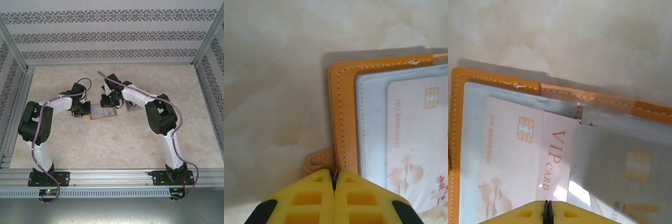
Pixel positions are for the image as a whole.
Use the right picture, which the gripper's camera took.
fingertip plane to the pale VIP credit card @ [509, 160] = 1.5 inches
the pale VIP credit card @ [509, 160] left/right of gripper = left
